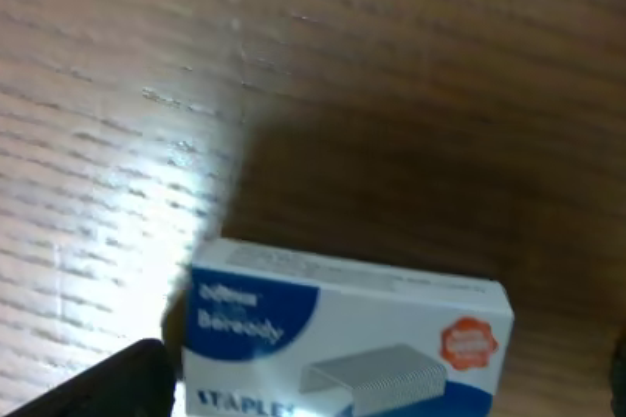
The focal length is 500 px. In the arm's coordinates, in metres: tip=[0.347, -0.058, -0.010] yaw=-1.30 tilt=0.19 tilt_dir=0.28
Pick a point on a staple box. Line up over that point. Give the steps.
Staple box: at (346, 360)
Going straight down, the gripper lands at: (384, 379)
Offset right in the picture ≈ -0.006 m
Offset up in the picture ≈ 0.012 m
Picture right, in the arm's axes = (cos(yaw), sin(yaw)) = (cos(-1.30), sin(-1.30)) = (0.267, -0.964)
Picture up, in the arm's axes = (-sin(yaw), cos(yaw)) = (0.964, 0.267)
Move = offset right × picture right + offset up × picture up = -0.006 × (0.267, -0.964) + 0.012 × (0.964, 0.267) = (0.010, 0.009) m
Target = tip + move = (0.347, -0.058) + (0.010, 0.009) = (0.357, -0.049) m
Distance to move = √(0.010² + 0.009²) = 0.013 m
Already lined up (within 0.02 m)? 0.013 < 0.02, so yes
